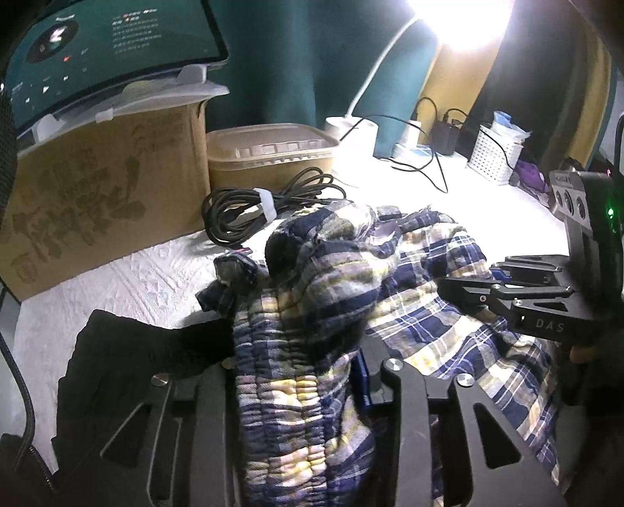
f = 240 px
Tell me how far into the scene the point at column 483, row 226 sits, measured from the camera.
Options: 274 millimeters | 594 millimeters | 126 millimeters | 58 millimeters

274 millimeters

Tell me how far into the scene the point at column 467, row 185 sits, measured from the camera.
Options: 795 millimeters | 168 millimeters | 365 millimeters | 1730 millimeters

365 millimeters

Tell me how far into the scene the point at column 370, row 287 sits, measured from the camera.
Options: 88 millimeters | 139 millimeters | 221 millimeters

88 millimeters

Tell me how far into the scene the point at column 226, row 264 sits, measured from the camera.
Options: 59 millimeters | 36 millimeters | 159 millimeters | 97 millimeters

97 millimeters

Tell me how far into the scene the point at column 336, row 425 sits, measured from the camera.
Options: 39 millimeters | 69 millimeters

69 millimeters

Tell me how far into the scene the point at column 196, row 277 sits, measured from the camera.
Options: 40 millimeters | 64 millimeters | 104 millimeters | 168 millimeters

168 millimeters

